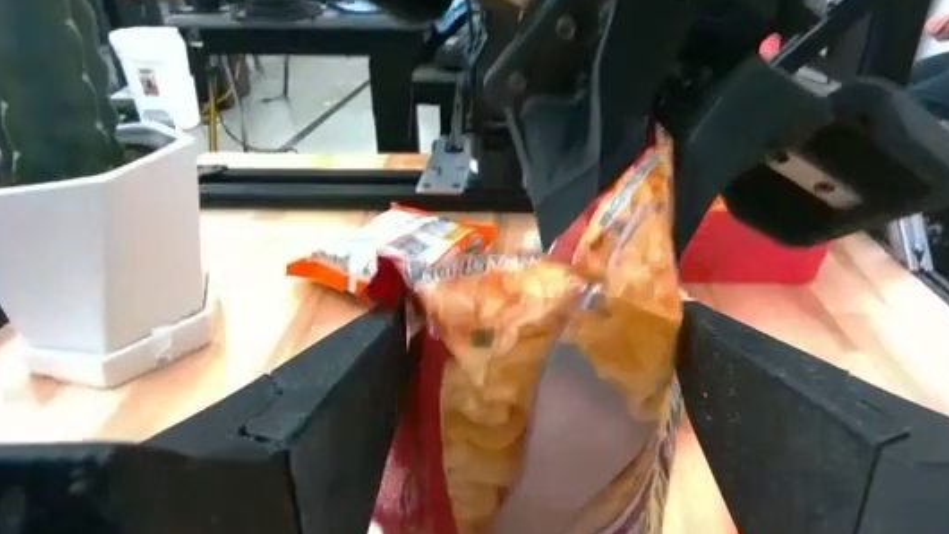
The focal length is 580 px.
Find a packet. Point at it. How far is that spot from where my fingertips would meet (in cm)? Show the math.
Where the fingertips would meet: pixel (542, 325), depth: about 11.0 cm
Packet: pixel (529, 459), depth: about 10.0 cm
Ahead = object depth - fingertip depth = 10.0 - 11.0 = -1.0 cm
Right of the fingertips: about -0.3 cm
Down from the fingertips: about 2.1 cm
Distance = sqrt(ahead^2 + right^2 + down^2) = sqrt((-1.0)^2 + (-0.3)^2 + 2.1^2) = 2.3 cm
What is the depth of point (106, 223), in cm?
33.2
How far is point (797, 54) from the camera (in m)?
0.514
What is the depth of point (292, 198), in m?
0.616
